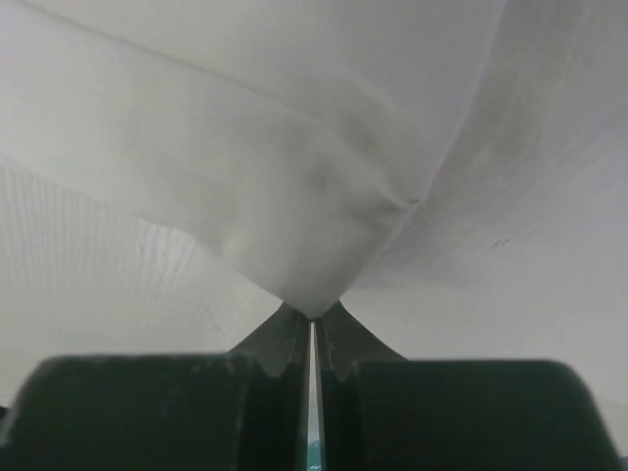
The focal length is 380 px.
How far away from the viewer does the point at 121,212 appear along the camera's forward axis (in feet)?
0.43

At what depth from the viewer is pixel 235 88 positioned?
9.6cm

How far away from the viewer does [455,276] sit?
132 millimetres

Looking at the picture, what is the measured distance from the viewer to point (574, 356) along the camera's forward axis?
156mm

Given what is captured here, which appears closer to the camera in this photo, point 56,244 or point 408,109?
point 408,109

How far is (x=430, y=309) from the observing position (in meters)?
0.15

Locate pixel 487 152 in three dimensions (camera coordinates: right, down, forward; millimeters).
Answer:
(44, -23, 97)

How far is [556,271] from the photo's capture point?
0.12 meters

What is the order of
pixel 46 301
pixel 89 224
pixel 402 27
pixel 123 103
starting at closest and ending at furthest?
pixel 402 27 → pixel 123 103 → pixel 89 224 → pixel 46 301

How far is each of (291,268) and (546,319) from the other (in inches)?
3.80

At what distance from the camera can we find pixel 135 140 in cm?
11.1

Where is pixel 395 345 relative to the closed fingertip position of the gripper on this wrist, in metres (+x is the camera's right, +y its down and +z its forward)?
(0.037, 0.029, 0.019)

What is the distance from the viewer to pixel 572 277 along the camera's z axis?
0.409 ft

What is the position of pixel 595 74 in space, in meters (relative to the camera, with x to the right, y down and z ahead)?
(0.060, -0.036, 0.081)

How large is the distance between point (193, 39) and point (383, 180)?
59 millimetres

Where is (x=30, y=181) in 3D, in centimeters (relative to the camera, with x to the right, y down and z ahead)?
(-9.6, -2.0, 12.7)

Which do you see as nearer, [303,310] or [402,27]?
[402,27]

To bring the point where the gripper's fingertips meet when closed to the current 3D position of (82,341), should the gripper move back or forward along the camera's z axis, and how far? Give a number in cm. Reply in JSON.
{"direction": "forward", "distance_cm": 6.2}

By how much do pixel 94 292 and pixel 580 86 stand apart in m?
0.19

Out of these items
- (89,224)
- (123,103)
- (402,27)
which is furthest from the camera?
(89,224)

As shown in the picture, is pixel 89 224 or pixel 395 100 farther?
pixel 89 224

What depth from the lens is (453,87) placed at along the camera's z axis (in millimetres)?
86

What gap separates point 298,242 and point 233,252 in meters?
0.03

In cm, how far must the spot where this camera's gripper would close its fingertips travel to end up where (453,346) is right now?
6.8

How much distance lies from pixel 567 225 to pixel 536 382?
98 millimetres

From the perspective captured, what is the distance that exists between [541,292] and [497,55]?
0.285 feet

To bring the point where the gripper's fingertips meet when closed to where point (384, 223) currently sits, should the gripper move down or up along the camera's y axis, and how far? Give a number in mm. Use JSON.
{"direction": "up", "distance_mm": 23}
